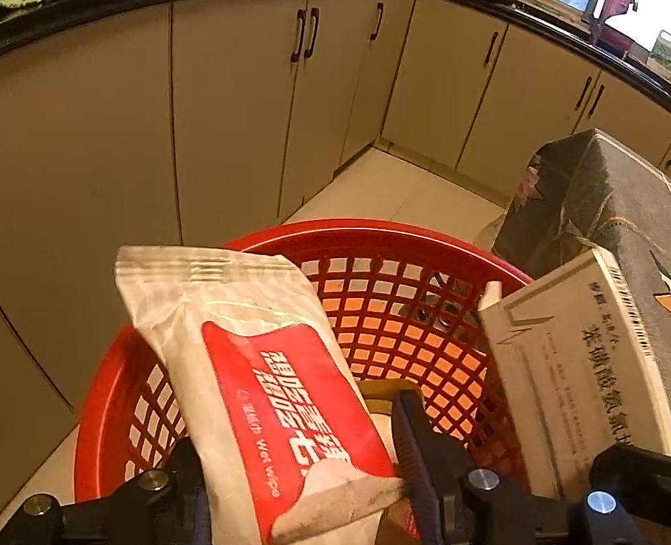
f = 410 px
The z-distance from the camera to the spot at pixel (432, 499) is 70 mm.
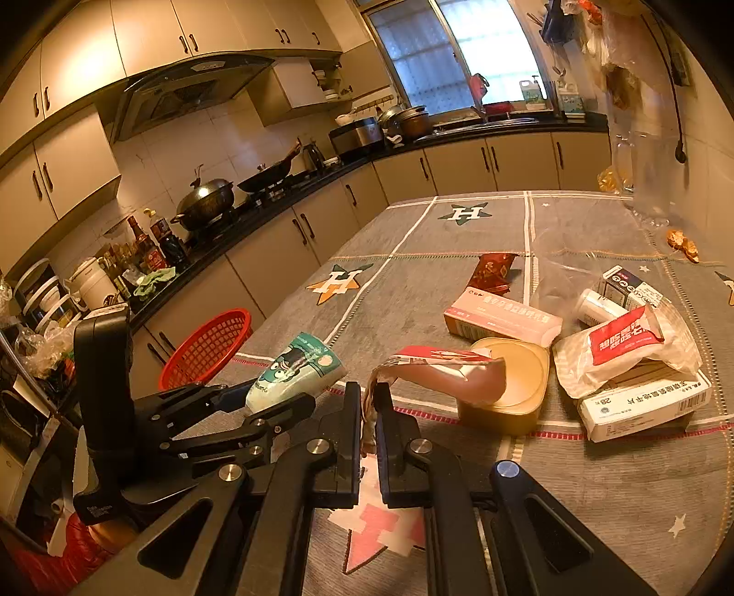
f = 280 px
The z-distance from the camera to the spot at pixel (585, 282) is 233 mm.
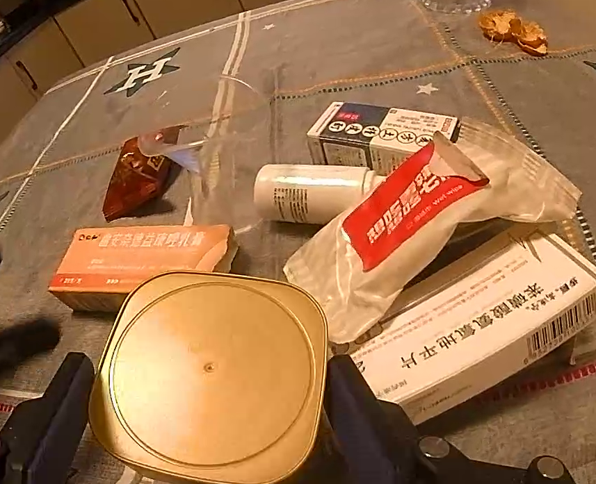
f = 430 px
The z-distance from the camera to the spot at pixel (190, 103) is 363 mm.
